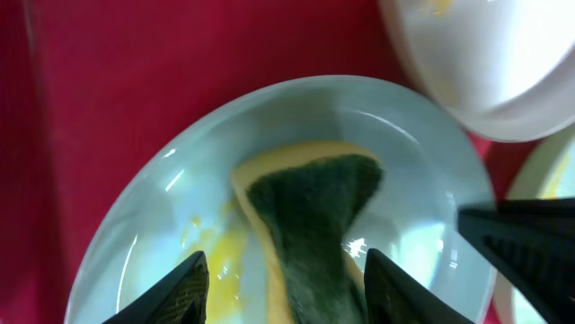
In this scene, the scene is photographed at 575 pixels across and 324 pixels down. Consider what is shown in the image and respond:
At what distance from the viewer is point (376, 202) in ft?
0.456

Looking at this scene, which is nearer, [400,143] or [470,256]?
[400,143]

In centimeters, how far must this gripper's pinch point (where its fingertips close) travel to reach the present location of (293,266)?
0.3

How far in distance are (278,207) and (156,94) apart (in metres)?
0.058

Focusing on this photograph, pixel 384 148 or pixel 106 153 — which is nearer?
pixel 106 153

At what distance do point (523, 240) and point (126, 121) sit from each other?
16.4 cm

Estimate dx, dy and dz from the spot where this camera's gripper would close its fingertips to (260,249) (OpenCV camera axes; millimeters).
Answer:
(-11, 3, 29)

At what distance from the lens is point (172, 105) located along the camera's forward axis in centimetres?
10.4

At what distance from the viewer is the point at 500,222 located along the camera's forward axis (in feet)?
0.421

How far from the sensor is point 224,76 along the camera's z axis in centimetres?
10.9

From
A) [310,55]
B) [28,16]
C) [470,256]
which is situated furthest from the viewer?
[470,256]

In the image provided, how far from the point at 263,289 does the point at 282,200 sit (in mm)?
58

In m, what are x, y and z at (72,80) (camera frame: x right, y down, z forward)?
(-0.069, -0.026, 0.093)

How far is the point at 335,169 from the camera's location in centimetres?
9.6

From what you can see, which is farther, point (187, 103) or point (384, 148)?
point (384, 148)

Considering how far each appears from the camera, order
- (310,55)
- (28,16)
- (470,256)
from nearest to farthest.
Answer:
1. (28,16)
2. (310,55)
3. (470,256)

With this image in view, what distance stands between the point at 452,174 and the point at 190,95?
0.126m

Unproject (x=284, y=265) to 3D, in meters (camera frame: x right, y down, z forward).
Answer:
(-0.001, 0.033, 0.096)

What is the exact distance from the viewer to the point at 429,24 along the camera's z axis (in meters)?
0.138

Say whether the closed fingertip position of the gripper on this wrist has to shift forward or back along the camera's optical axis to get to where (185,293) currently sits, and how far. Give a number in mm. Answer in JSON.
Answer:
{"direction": "back", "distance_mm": 20}

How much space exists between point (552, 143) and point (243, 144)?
0.180 meters

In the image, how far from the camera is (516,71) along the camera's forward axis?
15.9 cm

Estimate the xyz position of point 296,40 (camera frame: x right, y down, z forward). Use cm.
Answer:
(0.3, -4.9, 11.6)

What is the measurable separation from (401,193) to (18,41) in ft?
0.512

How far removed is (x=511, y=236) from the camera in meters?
0.126

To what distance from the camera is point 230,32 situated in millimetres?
107

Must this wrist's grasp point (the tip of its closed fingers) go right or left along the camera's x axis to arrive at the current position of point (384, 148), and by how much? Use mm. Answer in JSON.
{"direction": "right", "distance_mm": 45}
